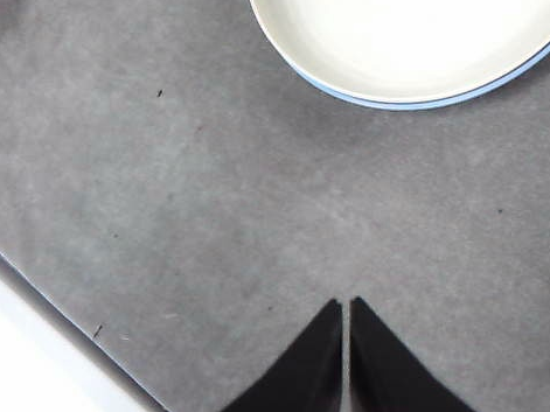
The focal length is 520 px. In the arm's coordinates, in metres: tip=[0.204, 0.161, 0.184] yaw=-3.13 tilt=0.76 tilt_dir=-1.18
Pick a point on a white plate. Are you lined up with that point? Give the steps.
White plate: pixel (397, 9)
Spot straight below the gripper: (446, 343)
Error right in the image ≈ -0.015 m
Error up in the image ≈ 0.189 m
Image right, in the arm's axes = (cos(yaw), sin(yaw)) = (cos(-3.13), sin(-3.13)) = (-1.000, -0.012)
Image up, in the arm's axes = (-sin(yaw), cos(yaw)) = (0.012, -1.000)
Move = error right × image right + error up × image up = -0.015 × (-1.000, -0.012) + 0.189 × (0.012, -1.000) = (0.017, -0.189) m
Target = tip + move = (0.204, 0.161) + (0.017, -0.189) = (0.221, -0.028) m
Distance to move = √(0.017² + (-0.189)²) = 0.190 m
Lined up (within 0.02 m)? 0.190 ≥ 0.02, so no
